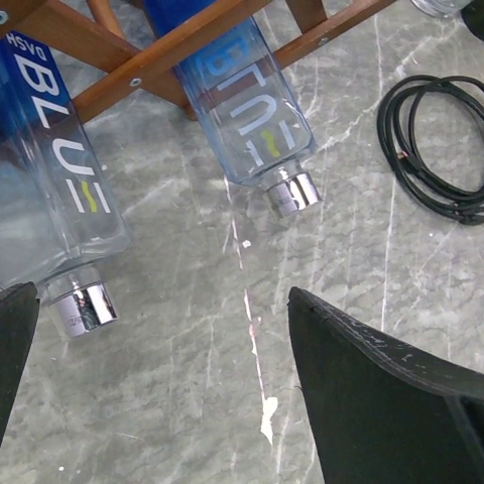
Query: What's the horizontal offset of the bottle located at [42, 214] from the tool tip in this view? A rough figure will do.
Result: left: 6 cm
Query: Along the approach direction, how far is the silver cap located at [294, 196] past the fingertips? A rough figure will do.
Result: roughly 12 cm
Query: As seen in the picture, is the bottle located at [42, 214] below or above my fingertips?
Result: above
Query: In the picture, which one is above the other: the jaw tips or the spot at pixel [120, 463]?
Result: the jaw tips
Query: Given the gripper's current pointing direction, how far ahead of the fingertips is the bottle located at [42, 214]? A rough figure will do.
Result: roughly 6 cm
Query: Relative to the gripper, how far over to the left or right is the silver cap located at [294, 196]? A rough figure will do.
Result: right: 8 cm
